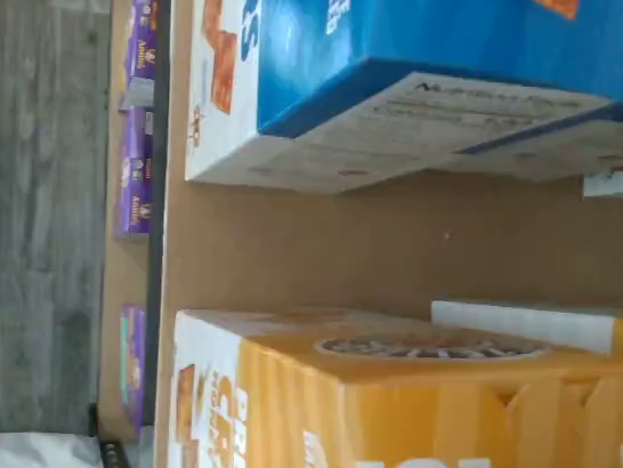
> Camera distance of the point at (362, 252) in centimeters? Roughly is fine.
That's 34cm.
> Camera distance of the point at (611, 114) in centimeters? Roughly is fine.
That's 15cm.
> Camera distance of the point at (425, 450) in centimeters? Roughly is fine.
That's 11cm.
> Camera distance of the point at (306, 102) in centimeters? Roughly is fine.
That's 16cm.
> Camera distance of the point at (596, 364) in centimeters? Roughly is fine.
That's 12cm.
